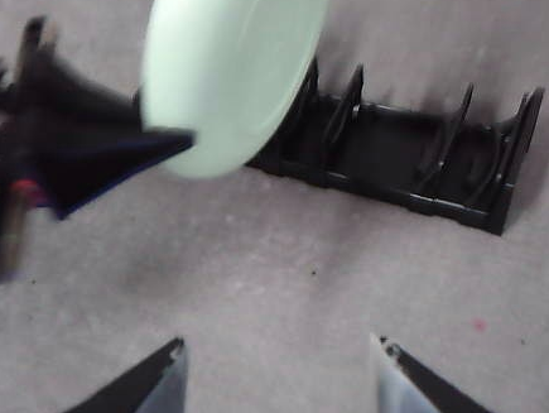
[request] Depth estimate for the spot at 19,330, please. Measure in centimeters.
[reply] 57.9 centimeters.
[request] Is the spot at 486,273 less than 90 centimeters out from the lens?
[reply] Yes.
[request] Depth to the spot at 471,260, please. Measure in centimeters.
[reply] 52.7 centimeters.
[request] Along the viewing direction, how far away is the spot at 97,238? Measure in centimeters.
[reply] 62.4 centimeters.
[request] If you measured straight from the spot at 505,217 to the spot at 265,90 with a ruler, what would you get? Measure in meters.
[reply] 0.255 meters.
